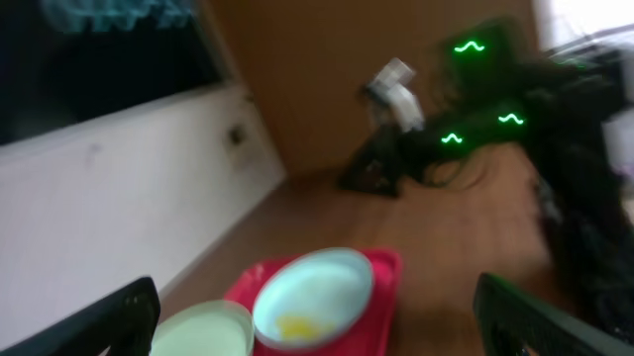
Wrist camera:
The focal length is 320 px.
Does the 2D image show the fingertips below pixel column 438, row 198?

Yes.

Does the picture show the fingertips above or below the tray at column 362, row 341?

In the picture, the fingertips are above the tray at column 362, row 341.

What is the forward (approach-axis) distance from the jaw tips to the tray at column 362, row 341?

185 mm or so.

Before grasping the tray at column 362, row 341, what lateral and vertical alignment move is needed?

Roughly 53 mm to the right and 267 mm down.

